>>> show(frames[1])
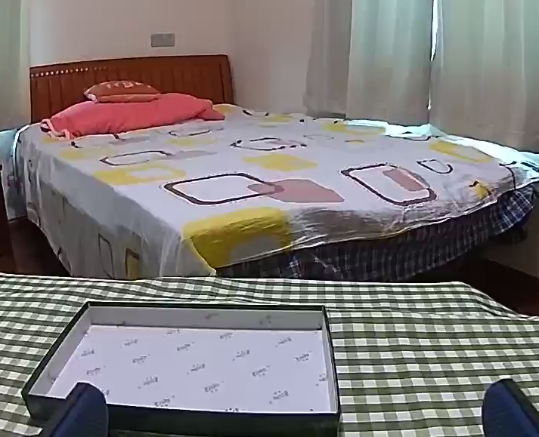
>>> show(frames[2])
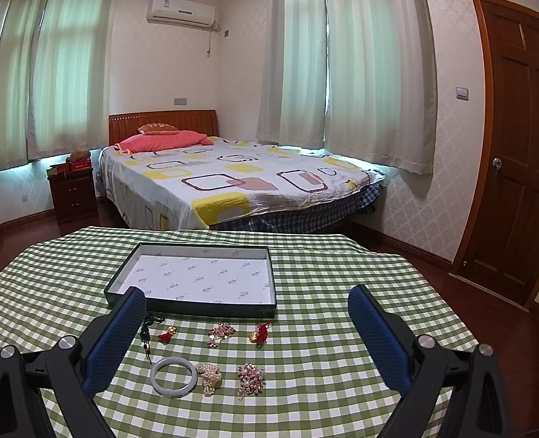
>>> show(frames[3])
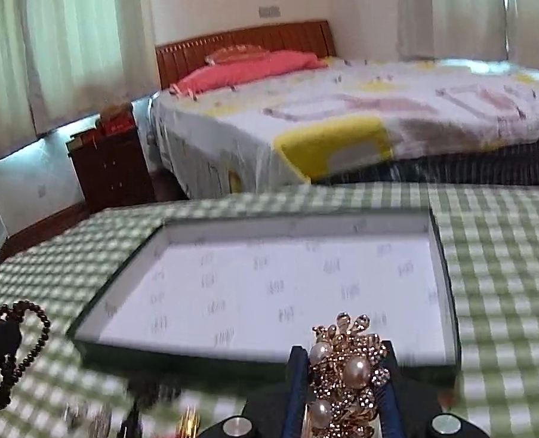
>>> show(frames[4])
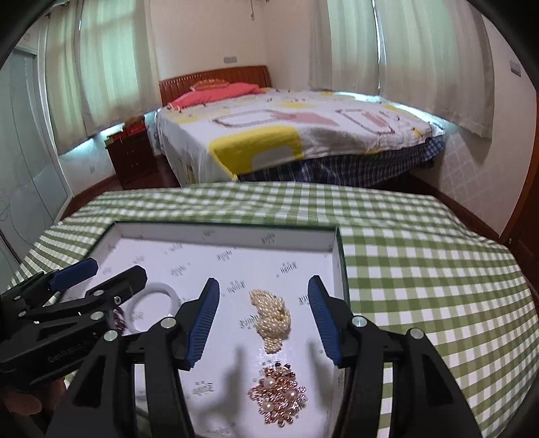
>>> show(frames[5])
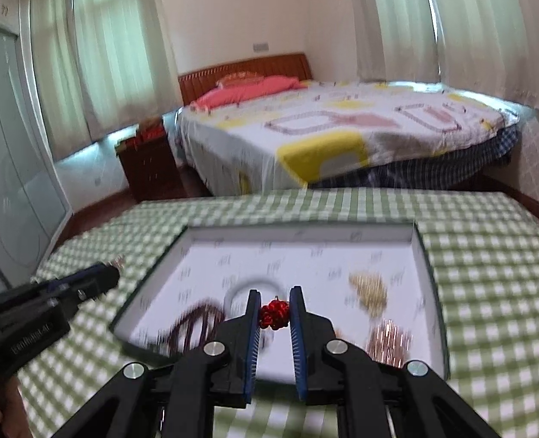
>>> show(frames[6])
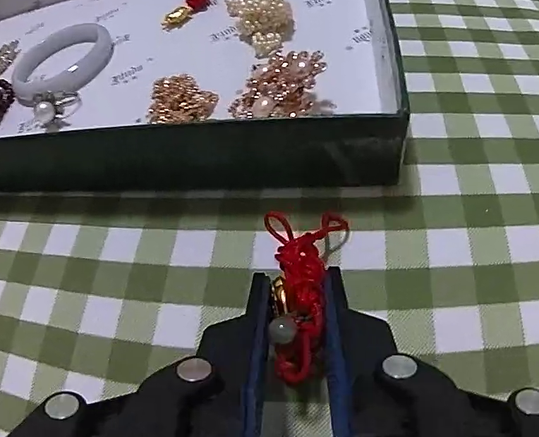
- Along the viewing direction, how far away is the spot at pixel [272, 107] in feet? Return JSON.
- {"estimate_ft": 0.5}
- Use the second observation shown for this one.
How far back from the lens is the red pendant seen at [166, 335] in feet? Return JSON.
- {"estimate_ft": 1.2}
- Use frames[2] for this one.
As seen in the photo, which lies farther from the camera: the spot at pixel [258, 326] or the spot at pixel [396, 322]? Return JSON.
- {"estimate": "spot at pixel [258, 326]"}
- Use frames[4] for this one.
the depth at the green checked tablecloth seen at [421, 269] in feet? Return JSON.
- {"estimate_ft": 0.6}
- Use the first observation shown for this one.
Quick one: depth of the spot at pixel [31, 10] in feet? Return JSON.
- {"estimate_ft": 7.5}
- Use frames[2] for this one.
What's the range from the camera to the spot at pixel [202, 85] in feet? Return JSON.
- {"estimate_ft": 9.1}
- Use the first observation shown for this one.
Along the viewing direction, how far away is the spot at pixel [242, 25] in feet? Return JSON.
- {"estimate_ft": 9.8}
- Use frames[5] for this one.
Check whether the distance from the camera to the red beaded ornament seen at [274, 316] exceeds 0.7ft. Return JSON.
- {"estimate": false}
